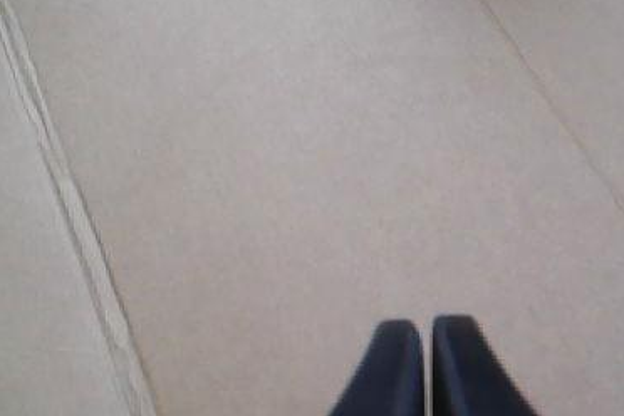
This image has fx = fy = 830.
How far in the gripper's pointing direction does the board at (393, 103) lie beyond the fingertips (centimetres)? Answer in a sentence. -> The remaining forward travel before the fingers are even with the board at (393, 103) is 22.5 centimetres.
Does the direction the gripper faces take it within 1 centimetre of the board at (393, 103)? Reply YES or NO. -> NO.
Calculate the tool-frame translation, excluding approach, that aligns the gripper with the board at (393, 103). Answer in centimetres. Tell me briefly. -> Move 0.9 centimetres left and 2.6 centimetres down.
